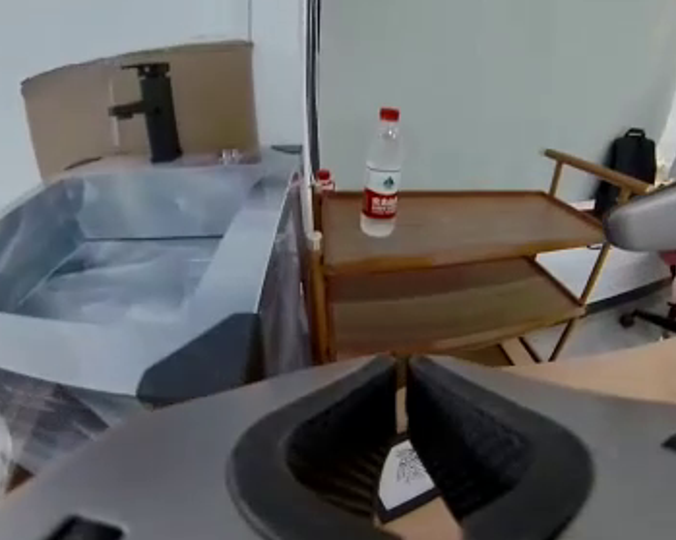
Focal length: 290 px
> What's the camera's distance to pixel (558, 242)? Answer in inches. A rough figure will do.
About 19 in
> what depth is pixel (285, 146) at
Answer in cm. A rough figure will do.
About 57 cm
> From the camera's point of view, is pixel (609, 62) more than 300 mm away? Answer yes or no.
Yes
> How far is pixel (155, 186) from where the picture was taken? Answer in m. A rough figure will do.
About 0.49 m
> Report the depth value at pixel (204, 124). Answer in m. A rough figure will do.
About 0.54 m
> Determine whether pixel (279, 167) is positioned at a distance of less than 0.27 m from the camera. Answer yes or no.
No
